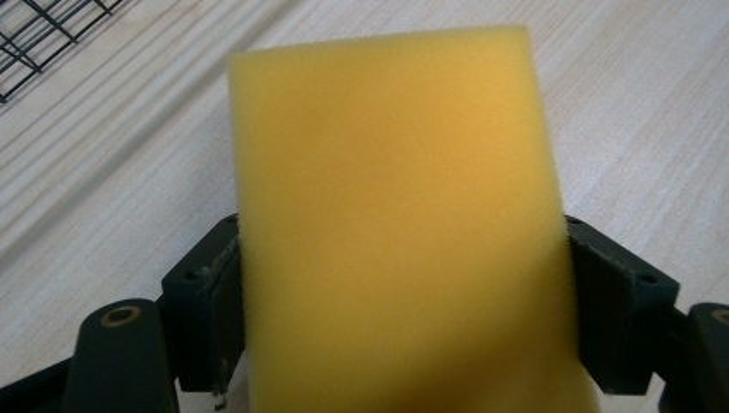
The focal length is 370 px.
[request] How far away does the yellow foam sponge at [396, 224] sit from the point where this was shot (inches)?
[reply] About 3.0 inches
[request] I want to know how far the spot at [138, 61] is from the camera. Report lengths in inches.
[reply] About 4.5 inches
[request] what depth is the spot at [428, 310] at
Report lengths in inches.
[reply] About 2.9 inches
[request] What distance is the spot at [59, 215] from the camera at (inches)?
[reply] About 4.2 inches
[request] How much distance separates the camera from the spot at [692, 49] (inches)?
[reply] About 4.9 inches
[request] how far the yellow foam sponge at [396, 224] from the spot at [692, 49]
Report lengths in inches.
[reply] About 5.0 inches
